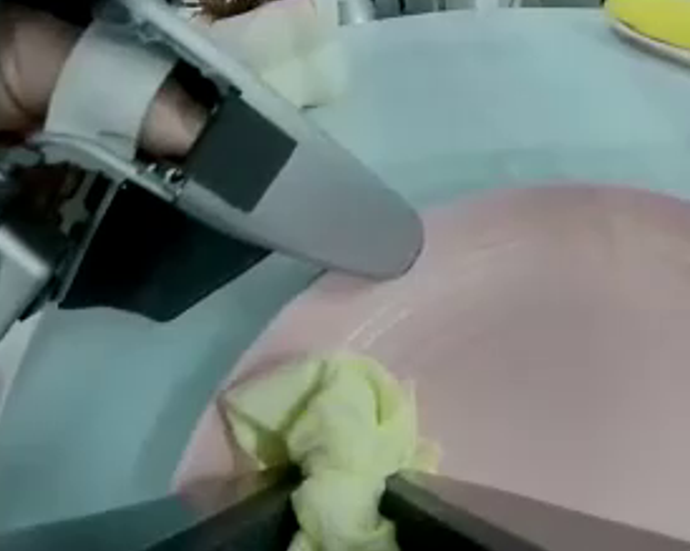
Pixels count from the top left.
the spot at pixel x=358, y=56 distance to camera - 0.32 metres
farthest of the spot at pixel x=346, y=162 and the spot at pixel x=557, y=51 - the spot at pixel x=557, y=51
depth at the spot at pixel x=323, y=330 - 0.12 metres
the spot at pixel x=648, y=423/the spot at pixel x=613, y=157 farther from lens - the spot at pixel x=613, y=157
